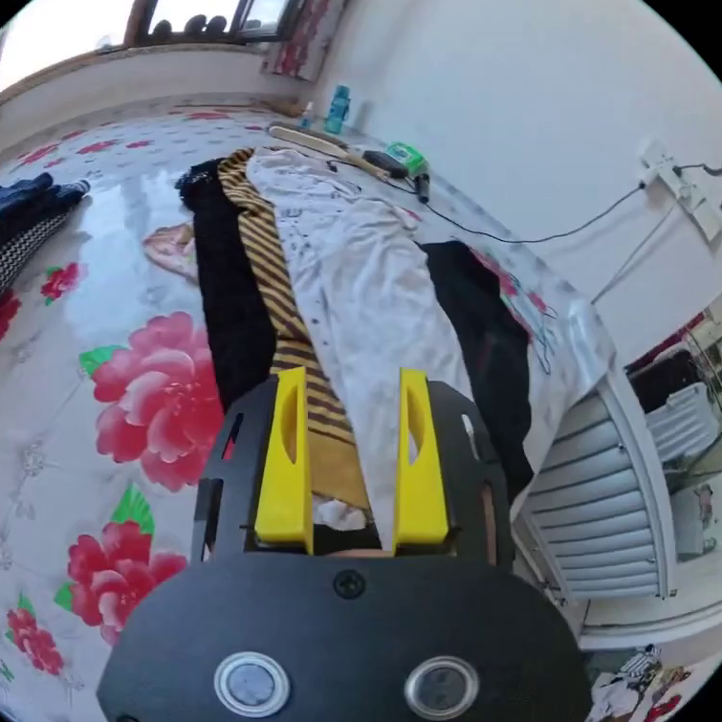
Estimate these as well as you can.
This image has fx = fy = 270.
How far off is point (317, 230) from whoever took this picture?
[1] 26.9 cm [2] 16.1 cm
[1] 26.9 cm
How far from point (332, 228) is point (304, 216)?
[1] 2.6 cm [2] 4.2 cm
[2] 4.2 cm
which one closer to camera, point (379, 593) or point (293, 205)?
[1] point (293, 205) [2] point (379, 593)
[2] point (379, 593)
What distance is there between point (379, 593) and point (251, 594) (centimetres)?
2.5 cm
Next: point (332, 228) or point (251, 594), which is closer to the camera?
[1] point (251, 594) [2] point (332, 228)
[1] point (251, 594)
